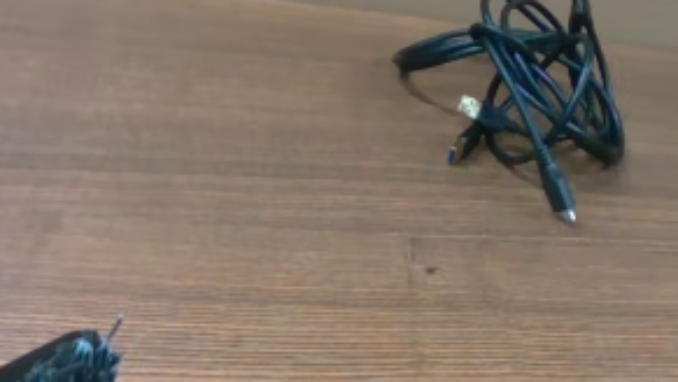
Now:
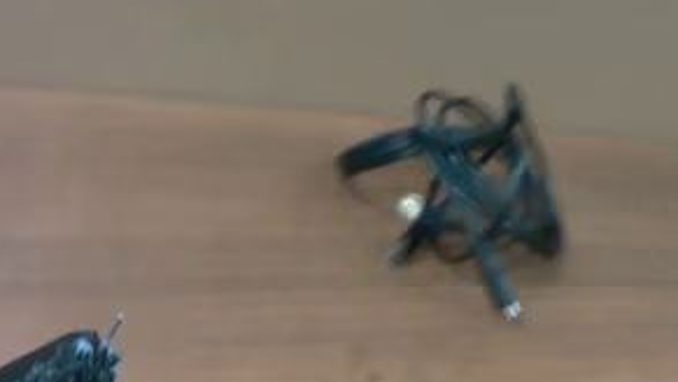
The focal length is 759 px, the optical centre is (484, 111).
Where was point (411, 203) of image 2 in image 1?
[471, 102]
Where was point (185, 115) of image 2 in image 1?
[242, 5]
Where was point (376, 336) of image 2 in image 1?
[434, 230]
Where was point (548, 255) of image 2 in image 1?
[608, 163]
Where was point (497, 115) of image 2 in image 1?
[562, 18]
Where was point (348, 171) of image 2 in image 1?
[406, 68]
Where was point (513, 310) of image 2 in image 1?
[571, 215]
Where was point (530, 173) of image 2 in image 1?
[592, 80]
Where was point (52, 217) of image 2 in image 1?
[113, 96]
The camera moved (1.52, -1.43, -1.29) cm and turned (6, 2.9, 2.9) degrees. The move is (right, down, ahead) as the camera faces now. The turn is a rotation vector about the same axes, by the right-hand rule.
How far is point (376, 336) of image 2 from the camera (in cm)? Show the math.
Match in image 1: (434, 230)
Lens distortion: small
Without the rotation = (434, 230) rotated by (-6, -2.9, -2.9) degrees = (402, 317)
Disparity in x = 402 - 376 = 26 px
Pixels from centre = 402 - 484 = -82 px
Depth = (focal length · move right - pixels from centre · move ahead) / disparity = (759 · 1.52 - (-82) · (-1.29)) / 26 = (1153.68 - 105.78) / 26 = 1047.9 / 26 = 40.3 cm
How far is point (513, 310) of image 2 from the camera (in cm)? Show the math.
Match in image 1: (571, 215)
Lens distortion: small
Without the rotation = (571, 215) rotated by (-6, -2.9, -2.9) degrees = (541, 293)
Disparity in x = 541 - 513 = 28 px
Pixels from centre = 541 - 484 = 57 px
Depth = (focal length · move right - pixels from centre · move ahead) / disparity = (759 · 1.52 - 57 · (-1.29)) / 28 = (1153.68 - (-73.53)) / 28 = 1227.21 / 28 = 43.8 cm
